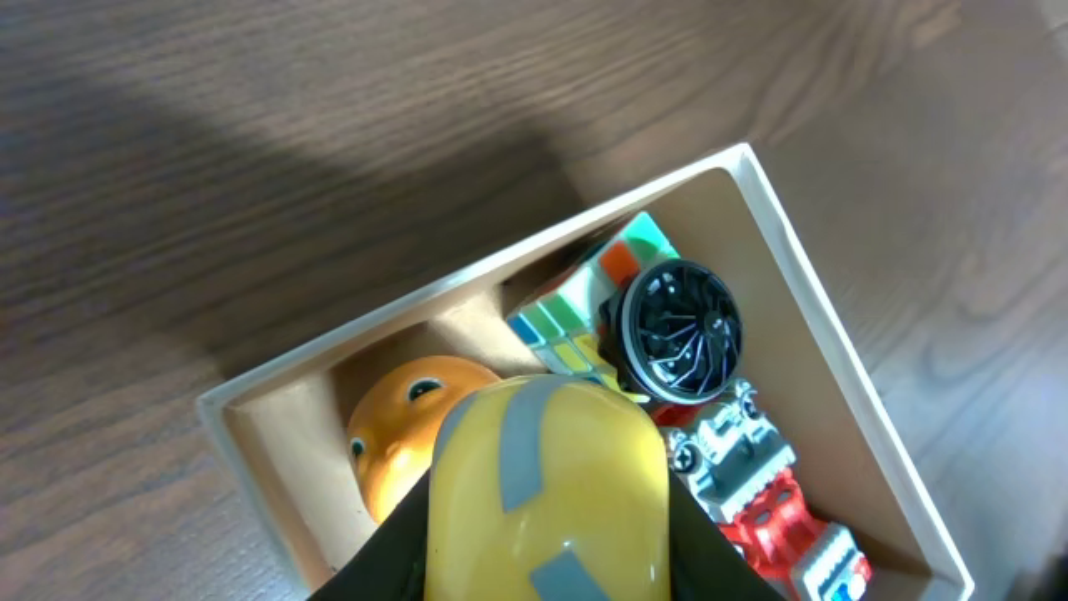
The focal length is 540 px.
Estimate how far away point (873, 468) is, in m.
0.204
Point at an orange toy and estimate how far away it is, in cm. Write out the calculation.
Position in the image: (403, 409)
Edges: (357, 480), (455, 357)
Size in pixels = √((455 - 357)² + (480 - 357)²) = 157 px
True size ≈ 4.9 cm
Distance from the camera = focal length · true size / size in pixels = 540 · 4.9 / 157 = 16.9 cm
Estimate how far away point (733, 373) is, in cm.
19.6
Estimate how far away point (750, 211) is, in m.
0.196
